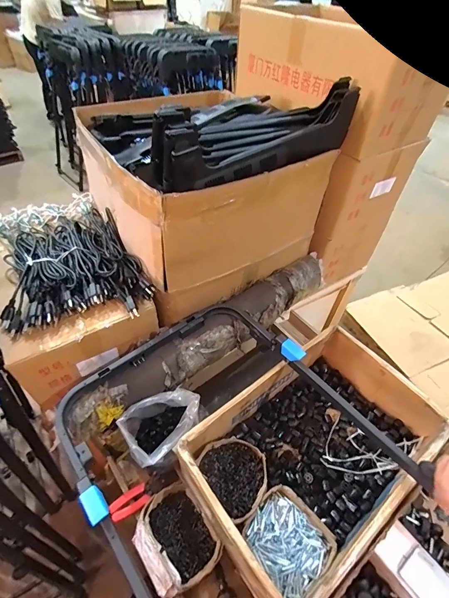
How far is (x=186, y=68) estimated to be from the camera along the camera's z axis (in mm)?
2400

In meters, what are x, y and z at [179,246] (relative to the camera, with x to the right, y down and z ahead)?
(-0.102, -0.117, 0.712)

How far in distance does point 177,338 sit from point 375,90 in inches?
29.19

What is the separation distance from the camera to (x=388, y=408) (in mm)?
838

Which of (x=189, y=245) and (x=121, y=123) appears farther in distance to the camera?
(x=121, y=123)

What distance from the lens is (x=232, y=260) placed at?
2.685 ft

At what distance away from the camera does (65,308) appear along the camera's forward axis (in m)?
0.760

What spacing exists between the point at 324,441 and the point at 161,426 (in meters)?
0.420

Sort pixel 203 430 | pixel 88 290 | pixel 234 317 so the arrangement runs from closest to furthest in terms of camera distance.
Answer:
pixel 203 430, pixel 88 290, pixel 234 317

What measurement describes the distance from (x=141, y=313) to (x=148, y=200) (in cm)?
28.0

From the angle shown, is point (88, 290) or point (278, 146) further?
point (88, 290)

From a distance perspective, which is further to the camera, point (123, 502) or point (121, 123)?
point (121, 123)

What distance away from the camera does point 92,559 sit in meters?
1.159

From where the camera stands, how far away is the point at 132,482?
2.629 ft

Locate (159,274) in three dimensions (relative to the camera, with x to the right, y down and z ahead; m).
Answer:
(-0.156, -0.058, 0.752)

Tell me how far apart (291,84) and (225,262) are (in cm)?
54.2

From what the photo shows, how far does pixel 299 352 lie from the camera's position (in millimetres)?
726

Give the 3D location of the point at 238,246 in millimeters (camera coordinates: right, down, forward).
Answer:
(36, -134, 798)

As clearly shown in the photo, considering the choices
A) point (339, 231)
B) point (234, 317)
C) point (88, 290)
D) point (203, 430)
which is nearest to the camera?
point (203, 430)

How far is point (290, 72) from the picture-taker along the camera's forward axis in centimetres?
87.3

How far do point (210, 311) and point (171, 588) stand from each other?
0.567 meters

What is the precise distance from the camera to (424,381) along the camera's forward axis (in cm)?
163.8

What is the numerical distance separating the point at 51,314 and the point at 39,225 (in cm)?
43.3
